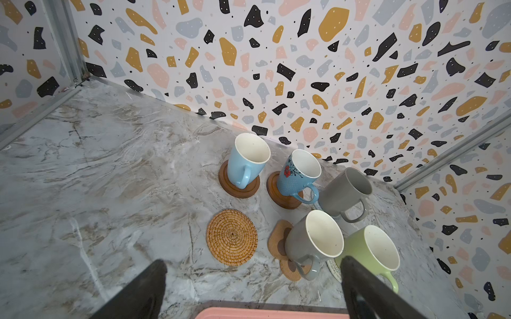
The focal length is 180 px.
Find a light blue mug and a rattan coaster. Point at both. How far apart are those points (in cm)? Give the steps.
Light blue mug: pixel (254, 154), depth ≈ 41.8 cm
Rattan coaster: pixel (231, 233), depth ≈ 36.5 cm
Difference across the image ≈ 16.0 cm
Depth difference = 41.8 - 36.5 = 5.3 cm
Total distance = √(difference across the image² + depth difference²) = √(16.0² + 5.3²) = 16.9 cm
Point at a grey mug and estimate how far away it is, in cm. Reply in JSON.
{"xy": [350, 188], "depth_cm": 42.9}
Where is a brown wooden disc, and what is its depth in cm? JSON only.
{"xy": [233, 191], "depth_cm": 42.0}
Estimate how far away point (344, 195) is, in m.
0.446
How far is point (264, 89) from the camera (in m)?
0.522
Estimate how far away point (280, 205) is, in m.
0.459
